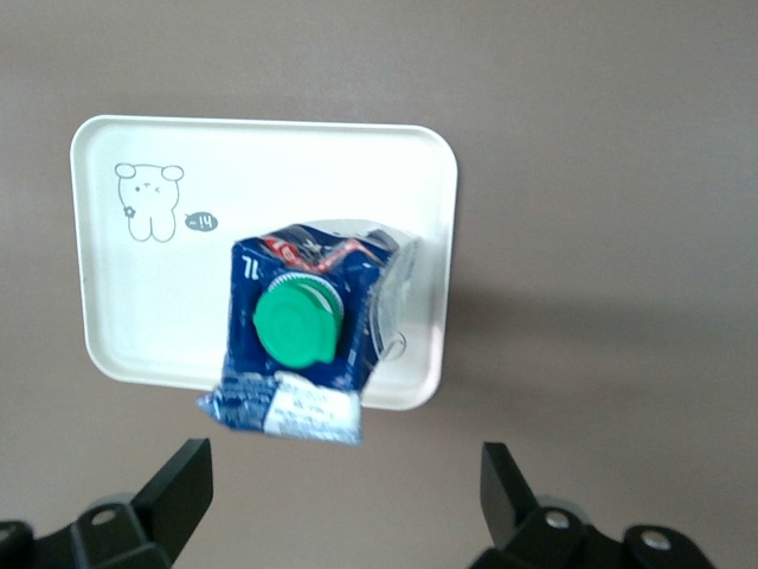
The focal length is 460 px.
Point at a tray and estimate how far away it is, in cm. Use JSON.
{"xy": [219, 183], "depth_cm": 36.2}
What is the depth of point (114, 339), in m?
0.395
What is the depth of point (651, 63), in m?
0.315
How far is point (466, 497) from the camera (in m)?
0.390
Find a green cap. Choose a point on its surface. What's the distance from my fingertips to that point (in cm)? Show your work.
Where the fingertips would meet: at (351, 453), depth ≈ 16.4 cm
Green cap: at (299, 313), depth ≈ 15.3 cm
Forward = object depth - fingertip depth = 15.3 - 16.4 = -1.1 cm
Right of the fingertips ≈ -1.7 cm
Down from the fingertips ≈ -5.1 cm
Total distance = √(forward² + right² + down²) = √((-1.1)² + (-1.7)² + (-5.1)²) = 5.5 cm
